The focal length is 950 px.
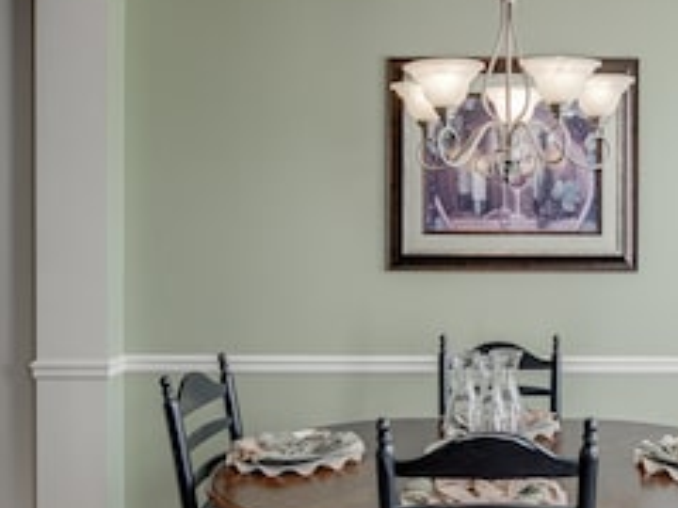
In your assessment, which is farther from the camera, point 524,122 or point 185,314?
point 185,314

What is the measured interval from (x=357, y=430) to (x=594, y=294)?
1228 mm

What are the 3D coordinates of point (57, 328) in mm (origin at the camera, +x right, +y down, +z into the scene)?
(-1051, 287, 3942)

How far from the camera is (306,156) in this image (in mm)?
3878

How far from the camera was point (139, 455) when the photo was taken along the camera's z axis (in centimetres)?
405

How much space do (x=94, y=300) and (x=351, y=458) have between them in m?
1.71

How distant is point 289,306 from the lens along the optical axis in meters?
3.90

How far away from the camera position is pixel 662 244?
361 cm

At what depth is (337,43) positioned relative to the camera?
3849 mm

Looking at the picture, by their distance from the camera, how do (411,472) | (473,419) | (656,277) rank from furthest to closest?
(656,277), (473,419), (411,472)

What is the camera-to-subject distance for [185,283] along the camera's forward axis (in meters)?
3.99

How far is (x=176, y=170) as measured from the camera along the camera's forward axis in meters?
3.98

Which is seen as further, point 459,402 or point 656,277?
point 656,277

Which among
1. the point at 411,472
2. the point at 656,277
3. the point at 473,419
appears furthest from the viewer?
the point at 656,277

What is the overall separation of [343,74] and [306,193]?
0.49 metres

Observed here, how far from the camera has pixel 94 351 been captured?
391 cm

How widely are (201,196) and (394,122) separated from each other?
0.82 metres

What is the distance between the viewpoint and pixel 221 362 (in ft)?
10.7

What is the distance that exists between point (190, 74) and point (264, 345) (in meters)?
1.12

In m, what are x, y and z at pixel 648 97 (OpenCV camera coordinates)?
(1.22, -0.62, 3.60)

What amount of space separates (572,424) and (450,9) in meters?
1.73

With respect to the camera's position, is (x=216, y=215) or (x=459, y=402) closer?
(x=459, y=402)

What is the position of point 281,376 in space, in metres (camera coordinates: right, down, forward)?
(-0.21, 0.49, 3.91)
